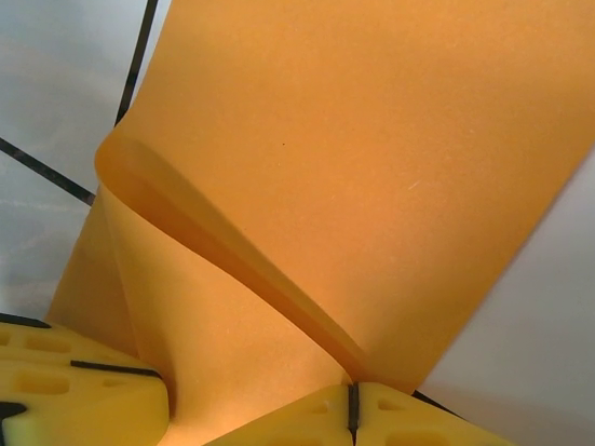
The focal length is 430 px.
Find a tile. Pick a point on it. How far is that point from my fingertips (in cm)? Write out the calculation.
Where the fingertips would meet: at (354, 409), depth ≈ 9.3 cm
Tile: at (41, 217), depth ≈ 13.9 cm
Forward = object depth − fingertip depth = 13.9 − 9.3 = 4.6 cm
Right of the fingertips ≈ -10.2 cm
Down from the fingertips ≈ -4.6 cm
Straight-line distance = √(forward² + right² + down²) = √(4.6² + (-10.2)² + (-4.6)²) = 12.1 cm
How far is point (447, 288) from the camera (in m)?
0.09
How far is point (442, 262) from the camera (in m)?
0.09
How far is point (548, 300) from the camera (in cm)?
7.9
